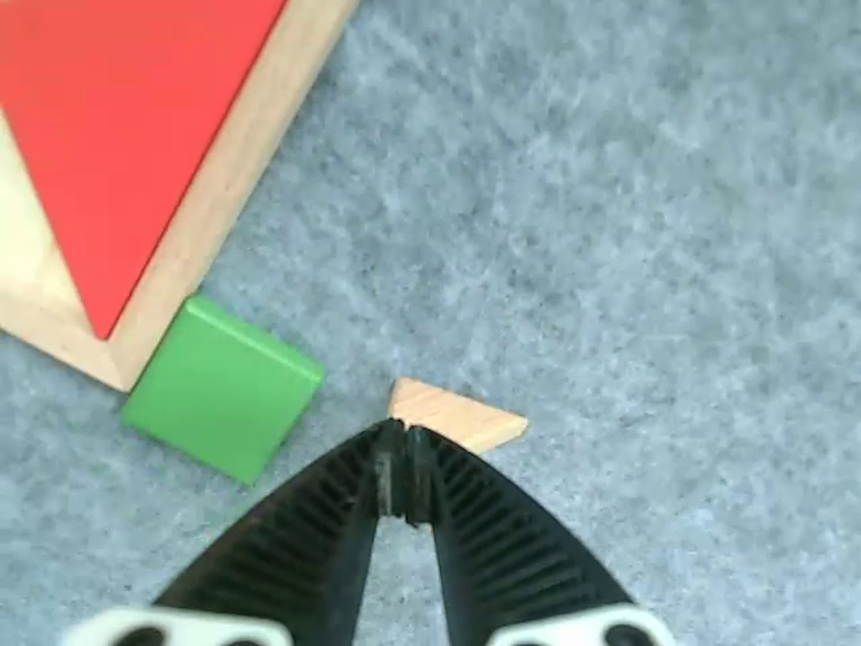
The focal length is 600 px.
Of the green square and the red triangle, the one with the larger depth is the green square.
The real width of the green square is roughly 34 mm.
